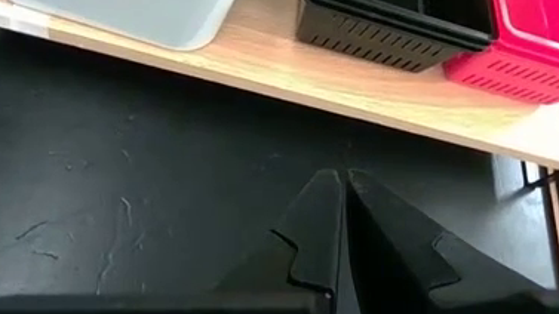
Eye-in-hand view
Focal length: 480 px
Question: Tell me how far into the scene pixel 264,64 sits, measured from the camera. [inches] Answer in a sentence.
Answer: It's 11.3 inches away.

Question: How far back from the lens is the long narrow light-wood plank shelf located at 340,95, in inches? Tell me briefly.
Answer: Depth: 11.5 inches.

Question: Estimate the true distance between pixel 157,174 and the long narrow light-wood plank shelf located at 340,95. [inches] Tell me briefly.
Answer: 4.6 inches

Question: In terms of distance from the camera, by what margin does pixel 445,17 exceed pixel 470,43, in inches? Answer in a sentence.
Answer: The gap is 2.1 inches.

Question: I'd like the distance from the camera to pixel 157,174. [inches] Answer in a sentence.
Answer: Pixel 157,174 sits about 11.5 inches away.

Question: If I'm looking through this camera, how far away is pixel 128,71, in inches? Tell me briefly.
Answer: About 12.3 inches from the camera.

